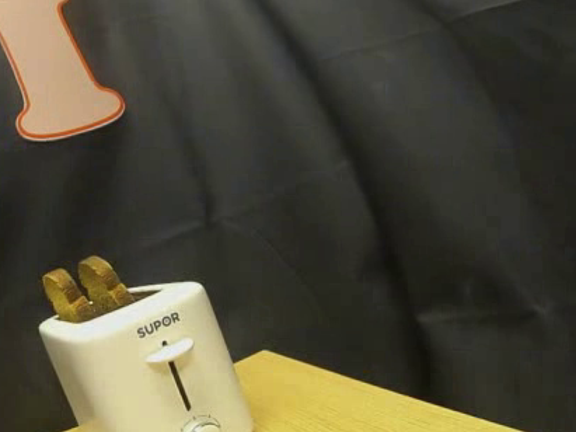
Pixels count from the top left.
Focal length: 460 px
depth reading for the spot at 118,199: 22.6 inches
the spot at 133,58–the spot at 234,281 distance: 16.5 inches
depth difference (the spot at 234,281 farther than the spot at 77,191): 3.2 inches
